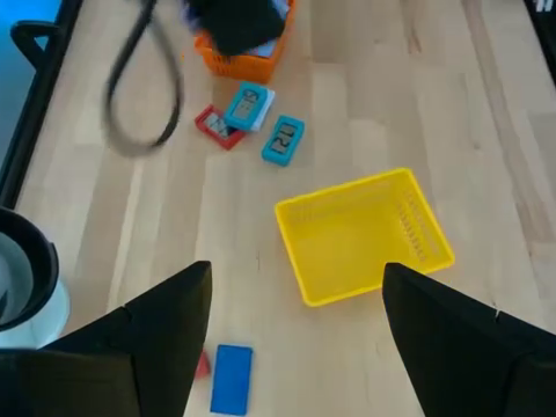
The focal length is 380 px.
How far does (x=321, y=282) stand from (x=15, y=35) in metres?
0.579

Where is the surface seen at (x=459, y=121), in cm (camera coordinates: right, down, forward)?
(23.9, -11.6, 50.5)

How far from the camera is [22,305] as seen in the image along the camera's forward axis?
304 mm

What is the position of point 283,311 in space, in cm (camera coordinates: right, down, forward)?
(0.5, 11.1, 40.5)

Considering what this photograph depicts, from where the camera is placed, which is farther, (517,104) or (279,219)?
(517,104)

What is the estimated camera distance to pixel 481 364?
0.067 metres

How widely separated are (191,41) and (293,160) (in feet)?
0.875

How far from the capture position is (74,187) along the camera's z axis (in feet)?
1.544

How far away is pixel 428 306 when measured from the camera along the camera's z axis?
0.083 m

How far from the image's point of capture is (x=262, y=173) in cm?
47.5

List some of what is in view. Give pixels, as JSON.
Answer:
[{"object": "black cable", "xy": [137, 81]}]

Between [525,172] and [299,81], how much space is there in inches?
12.33

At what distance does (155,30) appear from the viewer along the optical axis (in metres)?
0.587

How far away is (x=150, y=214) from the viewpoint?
1.488 ft

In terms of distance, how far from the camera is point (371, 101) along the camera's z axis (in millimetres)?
520

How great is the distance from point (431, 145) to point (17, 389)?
20.28 inches

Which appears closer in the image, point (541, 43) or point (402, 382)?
point (402, 382)
